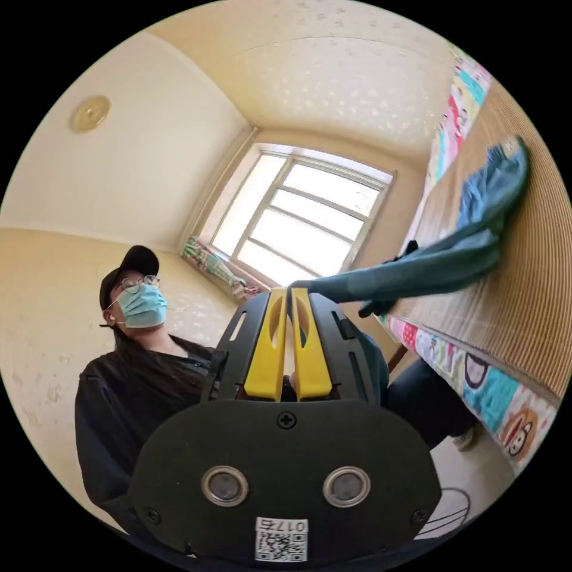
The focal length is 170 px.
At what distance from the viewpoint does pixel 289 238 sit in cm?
181.6

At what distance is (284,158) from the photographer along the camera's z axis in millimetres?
1843

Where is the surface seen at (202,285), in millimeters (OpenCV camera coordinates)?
(-871, -76, 1669)

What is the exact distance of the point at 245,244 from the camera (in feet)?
6.639

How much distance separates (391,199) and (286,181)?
1.273 m

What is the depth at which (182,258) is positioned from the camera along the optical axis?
2.054 meters

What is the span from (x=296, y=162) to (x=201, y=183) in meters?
1.332

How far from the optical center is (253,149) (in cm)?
182.1

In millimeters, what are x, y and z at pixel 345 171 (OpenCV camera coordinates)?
(695, -1359, 1526)

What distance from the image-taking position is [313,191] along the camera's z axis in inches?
67.86

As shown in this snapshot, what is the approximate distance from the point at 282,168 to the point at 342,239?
1244 millimetres

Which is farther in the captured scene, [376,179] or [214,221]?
[214,221]

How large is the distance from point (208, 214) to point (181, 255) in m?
0.679

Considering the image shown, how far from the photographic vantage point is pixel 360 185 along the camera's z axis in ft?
4.984

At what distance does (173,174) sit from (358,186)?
7.268ft

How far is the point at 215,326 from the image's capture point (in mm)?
1162

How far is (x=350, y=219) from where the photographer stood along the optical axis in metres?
1.562

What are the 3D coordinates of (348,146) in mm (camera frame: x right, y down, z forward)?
(705, -1567, 1322)

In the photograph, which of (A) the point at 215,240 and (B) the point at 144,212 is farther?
(A) the point at 215,240

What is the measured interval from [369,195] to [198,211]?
2170 millimetres
